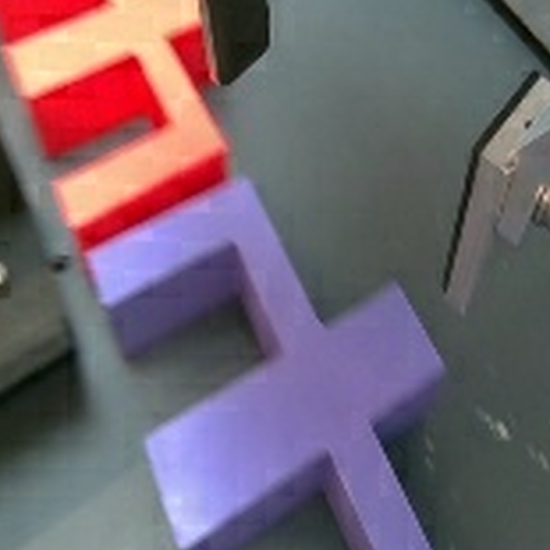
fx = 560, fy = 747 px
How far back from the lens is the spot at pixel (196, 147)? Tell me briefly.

Looks like 23.7 centimetres.

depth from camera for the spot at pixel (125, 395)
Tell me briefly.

About 22.3 centimetres from the camera.

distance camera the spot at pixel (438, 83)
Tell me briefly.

Estimated at 30.1 centimetres.

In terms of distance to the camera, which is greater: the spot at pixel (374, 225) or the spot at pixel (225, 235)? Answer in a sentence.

The farther one is the spot at pixel (374, 225).

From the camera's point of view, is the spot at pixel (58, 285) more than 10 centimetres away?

yes

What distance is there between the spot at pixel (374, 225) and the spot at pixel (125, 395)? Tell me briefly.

Just about 12.4 centimetres.

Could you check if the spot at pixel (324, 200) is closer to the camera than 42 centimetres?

yes

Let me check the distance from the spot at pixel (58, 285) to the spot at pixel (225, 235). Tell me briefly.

About 7.5 centimetres, straight-line.

